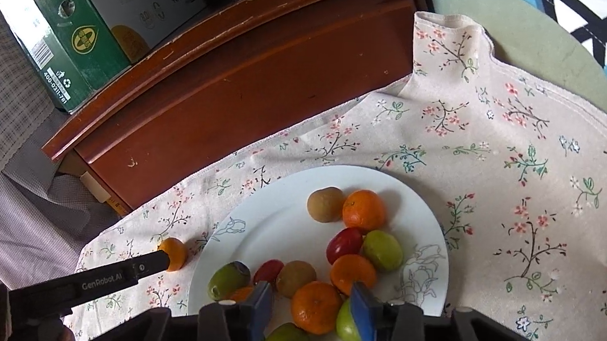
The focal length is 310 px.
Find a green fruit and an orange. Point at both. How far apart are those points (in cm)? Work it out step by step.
Green fruit: at (382, 248), depth ≈ 20.0 cm
Orange: at (316, 301), depth ≈ 18.4 cm
Offset across the image ≈ 5.2 cm
Depth offset = 20.0 - 18.4 = 1.6 cm
Distance = √(offset across the image² + depth offset²) = √(5.2² + 1.6²) = 5.4 cm
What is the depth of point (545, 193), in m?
0.191
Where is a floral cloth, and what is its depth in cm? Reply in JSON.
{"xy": [536, 188], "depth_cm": 19.8}
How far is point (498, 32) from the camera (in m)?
0.184
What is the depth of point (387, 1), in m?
0.251
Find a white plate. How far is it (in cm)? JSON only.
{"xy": [272, 224], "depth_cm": 27.4}
